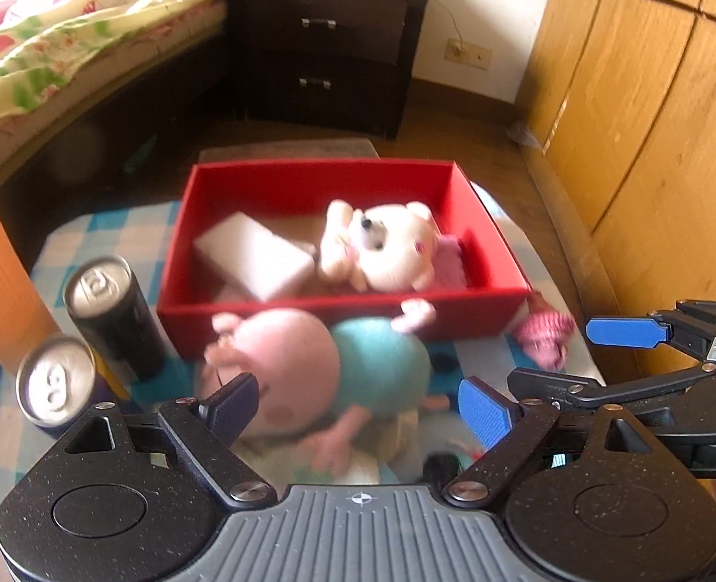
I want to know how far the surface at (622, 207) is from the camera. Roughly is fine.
0.60 meters
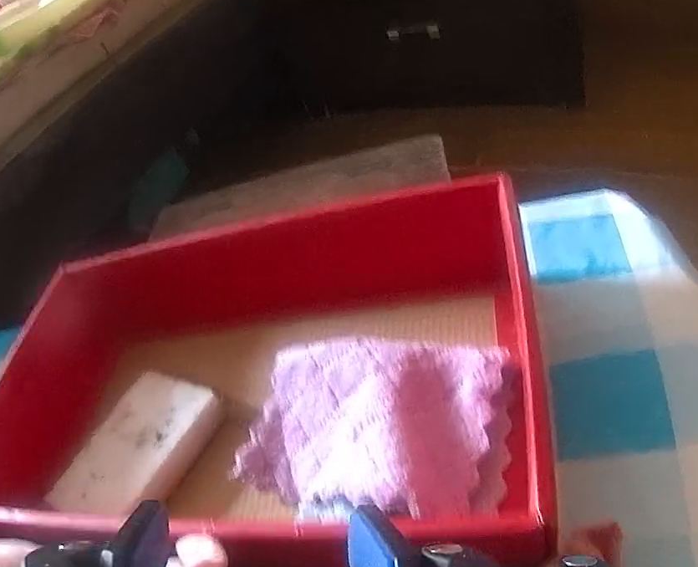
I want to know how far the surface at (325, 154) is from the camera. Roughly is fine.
1.09 meters
